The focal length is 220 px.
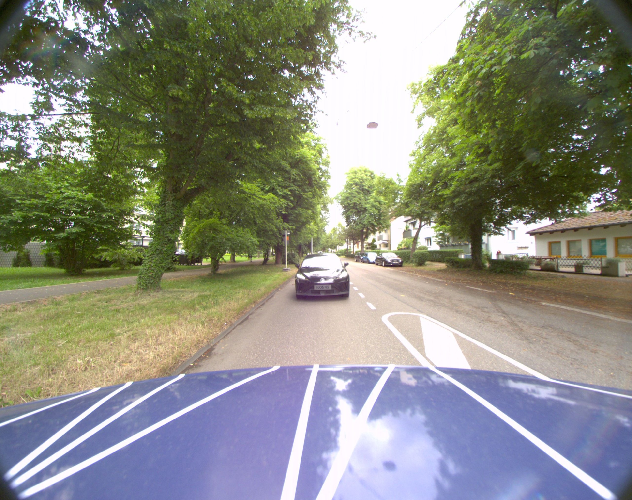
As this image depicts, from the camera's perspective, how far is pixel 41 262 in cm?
1713

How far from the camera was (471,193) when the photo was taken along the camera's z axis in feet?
33.5

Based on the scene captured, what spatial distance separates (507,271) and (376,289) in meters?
7.54

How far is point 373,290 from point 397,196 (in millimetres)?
7771

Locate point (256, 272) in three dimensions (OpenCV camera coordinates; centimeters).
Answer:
(-423, 162, 1604)

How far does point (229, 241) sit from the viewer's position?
10083 millimetres

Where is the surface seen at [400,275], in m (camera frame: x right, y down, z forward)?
(5.59, 1.65, 14.66)

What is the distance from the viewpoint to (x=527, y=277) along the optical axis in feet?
36.3

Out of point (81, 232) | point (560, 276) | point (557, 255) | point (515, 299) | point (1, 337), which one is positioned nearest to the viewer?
point (1, 337)

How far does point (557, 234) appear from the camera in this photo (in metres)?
15.7

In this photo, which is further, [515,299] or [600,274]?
[600,274]

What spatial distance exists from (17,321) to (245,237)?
6690 mm

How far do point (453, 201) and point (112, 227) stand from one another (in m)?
17.8

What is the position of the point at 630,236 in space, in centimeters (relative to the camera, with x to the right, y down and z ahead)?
(1721, -73, 1218)

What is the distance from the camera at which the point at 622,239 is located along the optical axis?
1254cm

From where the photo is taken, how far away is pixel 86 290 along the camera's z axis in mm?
8409

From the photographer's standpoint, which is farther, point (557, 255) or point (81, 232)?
point (557, 255)

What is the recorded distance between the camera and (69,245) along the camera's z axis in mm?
12869

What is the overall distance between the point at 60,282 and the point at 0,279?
4359 mm

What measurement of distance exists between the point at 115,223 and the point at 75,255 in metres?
2.71

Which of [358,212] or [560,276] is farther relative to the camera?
[358,212]

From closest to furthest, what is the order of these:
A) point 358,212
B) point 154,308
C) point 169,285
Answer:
point 154,308, point 169,285, point 358,212

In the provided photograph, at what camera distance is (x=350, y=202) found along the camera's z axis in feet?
118
